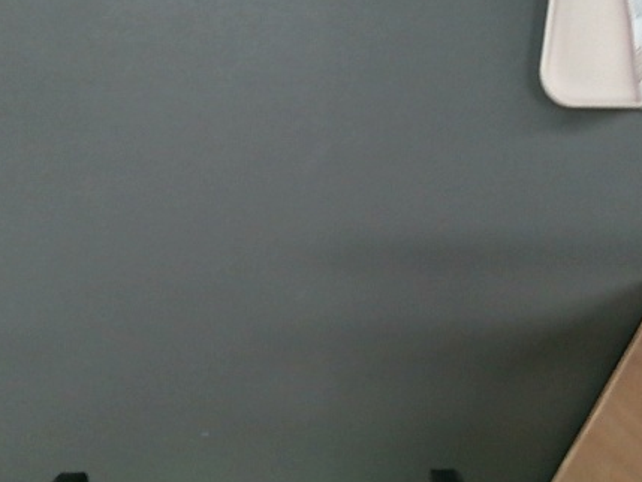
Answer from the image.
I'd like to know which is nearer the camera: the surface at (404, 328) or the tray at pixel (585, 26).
The tray at pixel (585, 26).
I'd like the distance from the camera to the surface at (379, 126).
54.0 centimeters.
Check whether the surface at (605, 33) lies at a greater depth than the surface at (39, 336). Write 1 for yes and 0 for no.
0
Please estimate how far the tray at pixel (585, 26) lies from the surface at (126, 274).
47.9 centimeters.
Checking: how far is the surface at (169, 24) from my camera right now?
51.8 centimeters.
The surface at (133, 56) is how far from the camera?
52.5 centimeters.
